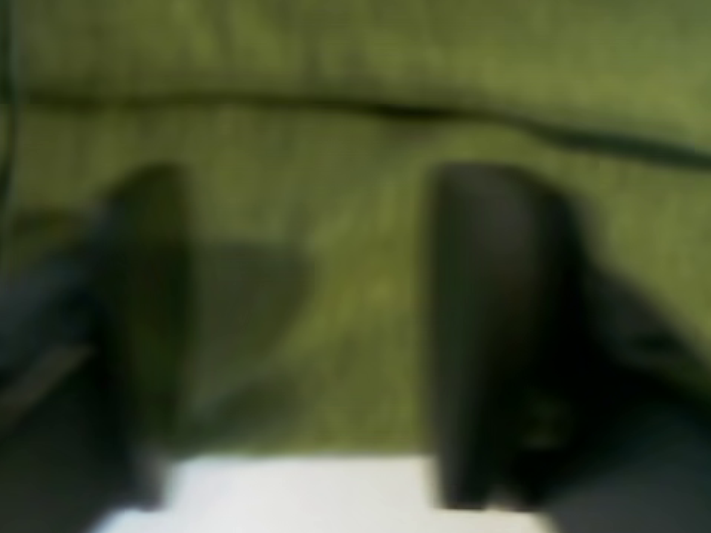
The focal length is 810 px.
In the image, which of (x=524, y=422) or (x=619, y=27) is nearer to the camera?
(x=524, y=422)

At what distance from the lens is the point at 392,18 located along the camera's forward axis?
0.132 metres

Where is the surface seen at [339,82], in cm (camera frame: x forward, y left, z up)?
(12.4, 0.3, 2.8)

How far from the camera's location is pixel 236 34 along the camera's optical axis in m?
0.118

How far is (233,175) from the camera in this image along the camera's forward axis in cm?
12.0

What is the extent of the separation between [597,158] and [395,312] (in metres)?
0.050

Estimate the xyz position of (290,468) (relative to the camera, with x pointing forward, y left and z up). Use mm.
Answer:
(134, 11, -34)

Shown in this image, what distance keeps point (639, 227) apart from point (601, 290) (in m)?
0.068

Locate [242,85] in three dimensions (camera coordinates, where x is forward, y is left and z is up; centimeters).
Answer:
(11.8, 1.7, 2.7)

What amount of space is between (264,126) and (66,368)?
5.6 cm

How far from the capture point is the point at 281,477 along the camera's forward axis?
5.26 inches

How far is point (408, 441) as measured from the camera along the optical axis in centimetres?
12.7

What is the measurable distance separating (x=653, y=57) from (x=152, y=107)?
0.306 ft

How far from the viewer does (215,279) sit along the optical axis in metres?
0.118

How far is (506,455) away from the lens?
0.286 ft

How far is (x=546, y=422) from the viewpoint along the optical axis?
0.086 metres

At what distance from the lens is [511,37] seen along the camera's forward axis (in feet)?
0.464

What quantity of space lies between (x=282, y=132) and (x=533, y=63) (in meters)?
0.048
